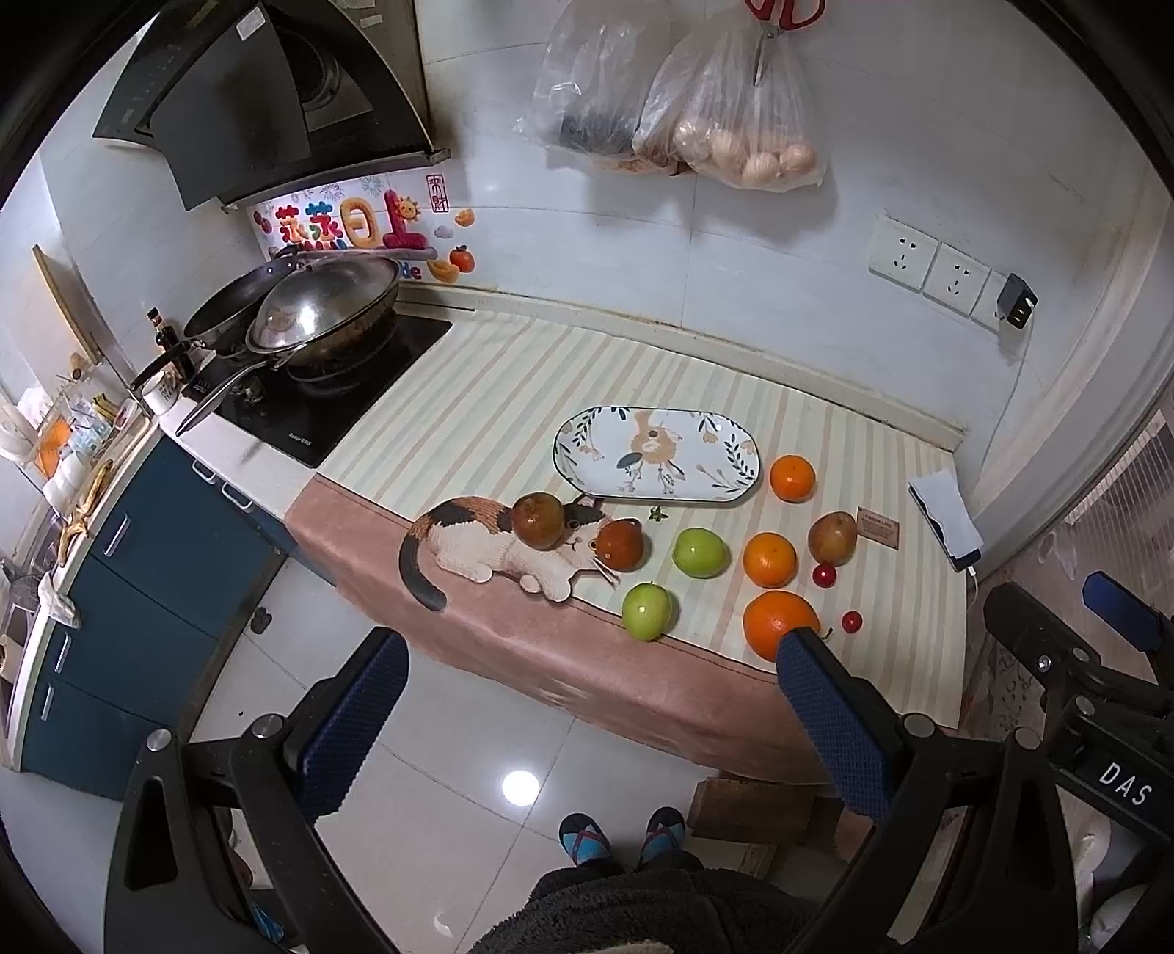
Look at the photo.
If each had a box made to fit it snugly and you swapped their boxes, which would not fit in its new box, the green apple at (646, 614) or the floral plate at (613, 452)?

the floral plate

Which of the floral plate at (613, 452) or the green apple would be the wrong answer to 'which is bigger in real life?'

the green apple

